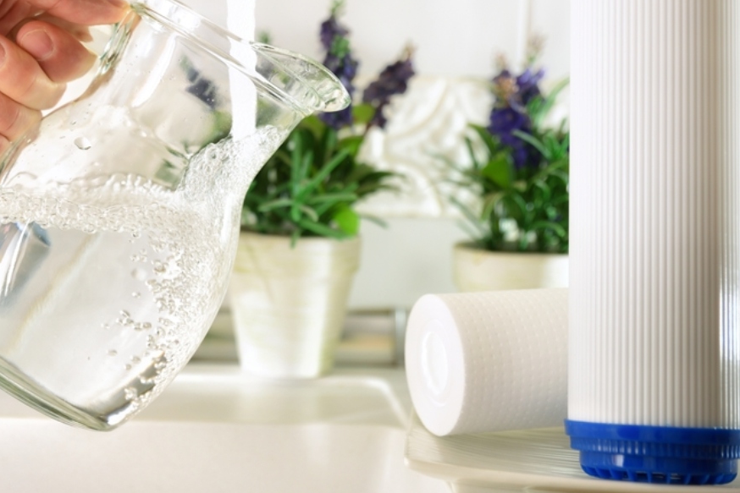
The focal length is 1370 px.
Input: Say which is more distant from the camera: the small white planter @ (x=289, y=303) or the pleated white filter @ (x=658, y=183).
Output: the small white planter
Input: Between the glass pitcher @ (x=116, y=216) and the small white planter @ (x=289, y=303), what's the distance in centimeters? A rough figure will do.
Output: 28 cm
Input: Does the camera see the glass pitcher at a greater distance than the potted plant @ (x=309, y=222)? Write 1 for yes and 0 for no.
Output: 0
